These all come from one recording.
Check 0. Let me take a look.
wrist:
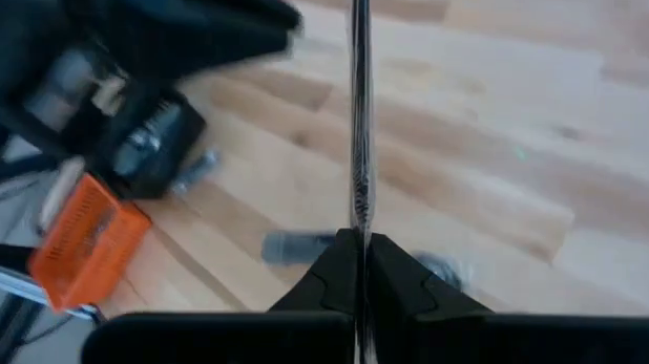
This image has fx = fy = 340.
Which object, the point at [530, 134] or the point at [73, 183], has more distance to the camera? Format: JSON {"estimate": "point at [73, 183]"}
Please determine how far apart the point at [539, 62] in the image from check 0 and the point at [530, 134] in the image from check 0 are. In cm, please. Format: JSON {"estimate_cm": 6.9}
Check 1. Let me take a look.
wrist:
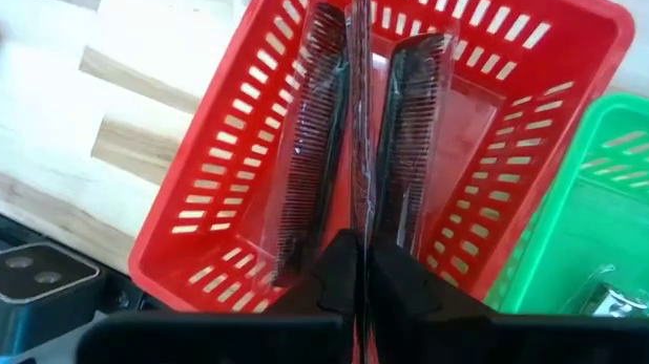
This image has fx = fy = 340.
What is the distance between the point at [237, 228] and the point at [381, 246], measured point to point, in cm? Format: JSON {"estimate_cm": 10.4}
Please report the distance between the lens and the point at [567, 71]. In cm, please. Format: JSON {"estimate_cm": 11.2}
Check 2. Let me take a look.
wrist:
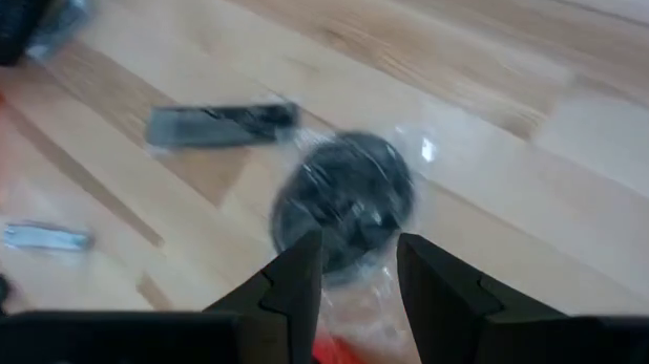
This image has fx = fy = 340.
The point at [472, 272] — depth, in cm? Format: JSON {"estimate_cm": 7.3}
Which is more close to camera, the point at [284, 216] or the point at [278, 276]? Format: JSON {"estimate": "point at [278, 276]"}
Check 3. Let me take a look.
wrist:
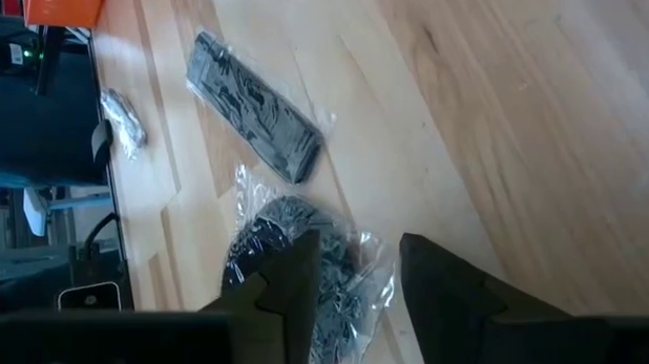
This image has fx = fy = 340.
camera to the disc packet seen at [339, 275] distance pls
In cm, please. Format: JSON {"estimate_cm": 10.2}
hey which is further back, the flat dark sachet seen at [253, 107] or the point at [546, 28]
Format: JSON {"estimate": "flat dark sachet seen at [253, 107]"}
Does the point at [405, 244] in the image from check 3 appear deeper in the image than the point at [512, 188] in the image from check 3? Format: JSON {"estimate": true}
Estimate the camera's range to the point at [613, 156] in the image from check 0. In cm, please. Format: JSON {"estimate_cm": 25.1}
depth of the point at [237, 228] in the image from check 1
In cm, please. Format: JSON {"estimate_cm": 17.3}
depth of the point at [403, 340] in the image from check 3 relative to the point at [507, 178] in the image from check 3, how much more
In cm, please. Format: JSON {"estimate_cm": 2.0}
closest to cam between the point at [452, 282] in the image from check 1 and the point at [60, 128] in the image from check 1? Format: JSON {"estimate": "point at [452, 282] in the image from check 1"}
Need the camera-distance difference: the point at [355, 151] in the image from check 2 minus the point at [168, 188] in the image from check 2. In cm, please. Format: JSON {"estimate_cm": -5.0}
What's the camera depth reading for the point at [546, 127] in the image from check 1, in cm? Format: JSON {"estimate_cm": 11.1}
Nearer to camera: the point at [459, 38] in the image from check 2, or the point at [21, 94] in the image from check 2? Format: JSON {"estimate": "point at [459, 38] in the image from check 2"}
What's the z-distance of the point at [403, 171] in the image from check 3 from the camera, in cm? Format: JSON {"estimate_cm": 8.9}
